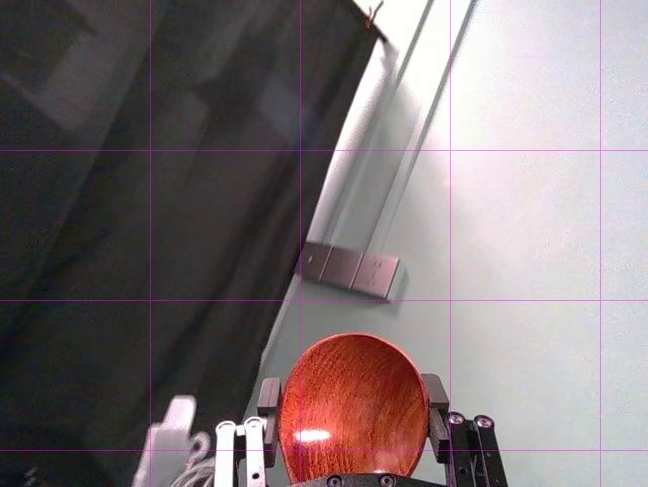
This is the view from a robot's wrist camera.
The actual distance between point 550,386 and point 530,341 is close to 2.9 inches.
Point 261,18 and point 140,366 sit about 31.5 inches from each other.
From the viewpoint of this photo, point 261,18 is 35.4 inches away.
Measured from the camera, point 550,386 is 24.8 inches away.
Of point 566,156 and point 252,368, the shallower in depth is point 566,156.
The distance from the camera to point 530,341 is 26.3 inches.
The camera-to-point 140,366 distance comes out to 31.8 inches.
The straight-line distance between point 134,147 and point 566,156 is 32.7 inches.
